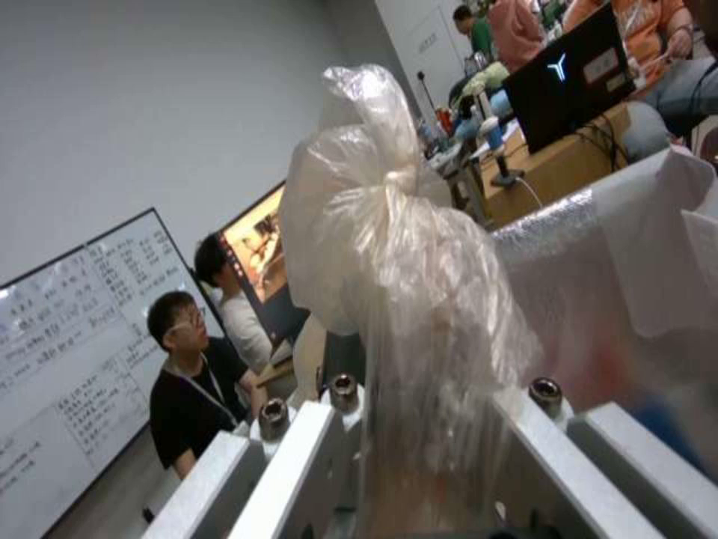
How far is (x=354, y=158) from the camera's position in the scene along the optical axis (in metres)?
0.115
